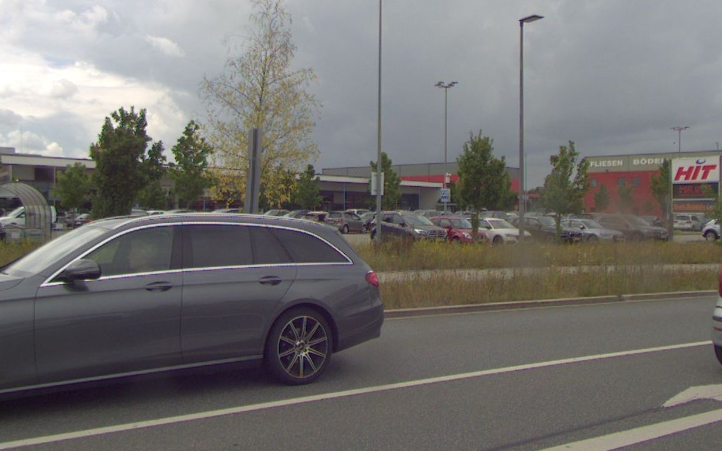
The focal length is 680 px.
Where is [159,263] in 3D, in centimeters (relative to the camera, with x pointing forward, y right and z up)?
(521, -158, -28)

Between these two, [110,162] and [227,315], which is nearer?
[227,315]

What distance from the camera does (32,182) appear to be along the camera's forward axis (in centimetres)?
6538

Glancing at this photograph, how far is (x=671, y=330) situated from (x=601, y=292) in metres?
4.44

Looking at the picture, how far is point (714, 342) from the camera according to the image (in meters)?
7.06

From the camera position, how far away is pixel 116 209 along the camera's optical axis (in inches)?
852

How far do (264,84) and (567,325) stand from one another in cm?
1072

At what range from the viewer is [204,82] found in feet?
55.4

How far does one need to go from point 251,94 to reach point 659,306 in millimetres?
11047

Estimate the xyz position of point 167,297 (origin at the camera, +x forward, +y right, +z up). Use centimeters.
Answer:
(529, -153, -55)

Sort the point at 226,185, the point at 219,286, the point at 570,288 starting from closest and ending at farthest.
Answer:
the point at 219,286
the point at 570,288
the point at 226,185

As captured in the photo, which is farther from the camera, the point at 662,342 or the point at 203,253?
the point at 662,342

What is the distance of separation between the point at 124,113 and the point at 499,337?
1692 centimetres

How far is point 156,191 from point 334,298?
65.6 metres

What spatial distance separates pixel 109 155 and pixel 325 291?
1673cm

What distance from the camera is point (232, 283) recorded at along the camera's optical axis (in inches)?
222

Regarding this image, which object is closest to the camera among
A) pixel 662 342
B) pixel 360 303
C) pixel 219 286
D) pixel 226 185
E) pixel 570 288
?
pixel 219 286

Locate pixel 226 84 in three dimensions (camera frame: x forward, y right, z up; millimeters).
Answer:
(17441, -3529, 3544)

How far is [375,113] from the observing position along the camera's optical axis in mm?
27606

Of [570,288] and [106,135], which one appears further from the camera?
[106,135]

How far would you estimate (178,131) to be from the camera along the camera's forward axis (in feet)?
124

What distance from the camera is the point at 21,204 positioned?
43987 millimetres

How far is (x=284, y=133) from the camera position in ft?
59.3
